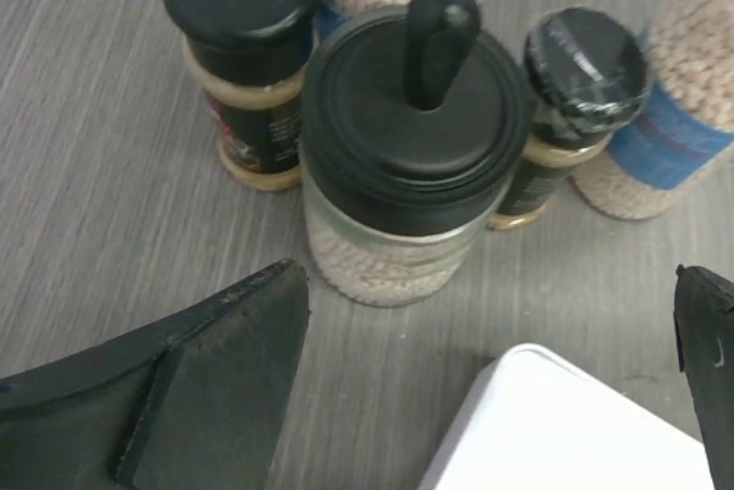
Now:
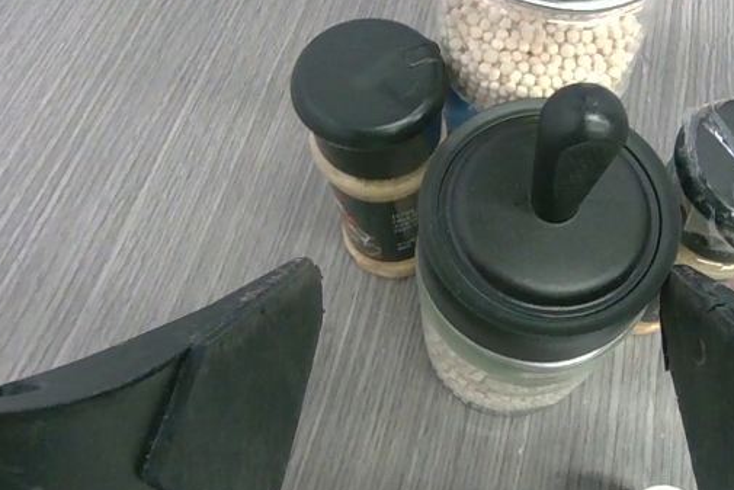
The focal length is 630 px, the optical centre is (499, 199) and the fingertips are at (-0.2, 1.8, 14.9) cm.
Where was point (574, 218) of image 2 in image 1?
[442, 106]
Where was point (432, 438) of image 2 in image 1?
[321, 332]
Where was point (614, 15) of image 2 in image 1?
out of view
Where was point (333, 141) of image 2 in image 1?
[209, 44]
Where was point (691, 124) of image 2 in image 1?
[537, 28]
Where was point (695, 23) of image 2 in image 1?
out of view
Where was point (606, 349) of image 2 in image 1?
[476, 227]
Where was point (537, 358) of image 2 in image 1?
[415, 231]
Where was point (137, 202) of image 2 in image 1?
out of view
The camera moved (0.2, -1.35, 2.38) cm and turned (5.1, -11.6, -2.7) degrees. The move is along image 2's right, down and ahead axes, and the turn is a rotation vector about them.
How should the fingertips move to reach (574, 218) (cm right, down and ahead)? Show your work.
Match in image 1: (442, 106)
Lens distortion: small
With the camera's turn undone = (442, 106) rotated by (-5.1, 11.6, 2.7) degrees = (573, 163)
Parallax in y = 163 - 218 = -55 px
Pixels from centre = 163 - 199 = -36 px
Depth = (focal length * move down - pixels from centre * move ahead) / parallax = (630 * (-1.35) - (-36) * 2.38) / (-55) = (-850.5 - (-85.68)) / (-55) = -764.82 / (-55) = 13.9 cm
Right of the camera = (x - centre x) * depth / focal length = (574 - 499) * 13.9 / 630 = 1.7 cm
Down from the camera = (y - centre y) * depth / focal length = (218 - 199) * 13.9 / 630 = 0.4 cm
Offset = (right, down, depth) - fingertips = (1.7, 0.4, 13.9) - (-0.2, 1.8, 14.9) = (1.9, -1.4, -1.0) cm
Would closing now pinch that exact spot? maybe
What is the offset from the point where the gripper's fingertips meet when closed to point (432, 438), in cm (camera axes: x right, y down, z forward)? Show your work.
Match in image 1: (321, 332)
Lens distortion: small
With the camera's turn undone = (321, 332) rotated by (-5.1, 11.6, 2.7) degrees = (443, 380)
Parallax in y = 380 - 438 = -58 px
Pixels from centre = 380 - 199 = 181 px
Depth = (focal length * move down - pixels from centre * move ahead) / parallax = (630 * (-1.35) - 181 * 2.38) / (-58) = (-850.5 - 430.78) / (-58) = -1281.28 / (-58) = 22.1 cm
Right of the camera = (x - centre x) * depth / focal length = (432 - 499) * 22.1 / 630 = -2.4 cm
Down from the camera = (y - centre y) * depth / focal length = (438 - 199) * 22.1 / 630 = 8.4 cm
Offset = (right, down, depth) - fingertips = (-2.4, 8.4, 22.1) - (-0.2, 1.8, 14.9) = (-2.2, 6.6, 7.2) cm
Would closing now pinch that exact spot? no
